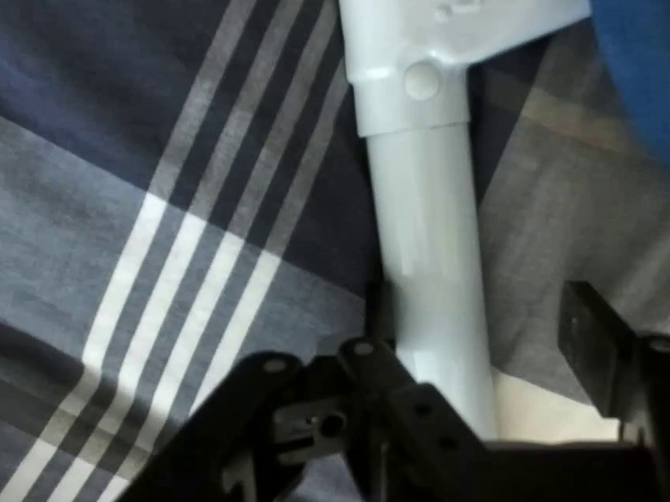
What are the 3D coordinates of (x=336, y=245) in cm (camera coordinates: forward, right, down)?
(16.5, 0.1, -0.2)

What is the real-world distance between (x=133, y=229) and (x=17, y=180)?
0.102ft

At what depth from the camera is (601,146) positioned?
164mm

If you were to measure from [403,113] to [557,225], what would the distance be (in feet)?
0.196

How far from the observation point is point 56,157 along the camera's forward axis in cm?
15.7

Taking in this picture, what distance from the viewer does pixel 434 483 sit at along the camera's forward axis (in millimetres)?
78

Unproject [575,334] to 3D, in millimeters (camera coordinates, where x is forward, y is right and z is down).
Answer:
(152, 65, 23)

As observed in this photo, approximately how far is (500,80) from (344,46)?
0.151 feet

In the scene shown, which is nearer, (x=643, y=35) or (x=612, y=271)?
(x=643, y=35)

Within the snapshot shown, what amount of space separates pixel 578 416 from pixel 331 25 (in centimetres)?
14.1

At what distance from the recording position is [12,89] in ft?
0.509

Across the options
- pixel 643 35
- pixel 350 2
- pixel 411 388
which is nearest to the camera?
pixel 411 388

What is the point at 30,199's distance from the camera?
15.9cm

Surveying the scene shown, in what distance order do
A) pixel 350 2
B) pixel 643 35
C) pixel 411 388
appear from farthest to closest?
pixel 350 2
pixel 643 35
pixel 411 388

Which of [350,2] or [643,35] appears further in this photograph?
[350,2]

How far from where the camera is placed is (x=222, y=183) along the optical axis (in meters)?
0.161

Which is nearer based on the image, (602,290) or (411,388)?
(411,388)

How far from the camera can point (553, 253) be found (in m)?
0.171

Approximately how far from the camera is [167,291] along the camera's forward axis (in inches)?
6.49

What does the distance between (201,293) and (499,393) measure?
9.6 centimetres

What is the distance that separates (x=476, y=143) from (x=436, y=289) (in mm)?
45

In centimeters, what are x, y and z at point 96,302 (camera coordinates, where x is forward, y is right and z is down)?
(16.4, -6.5, 1.4)

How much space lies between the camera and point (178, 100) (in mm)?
157
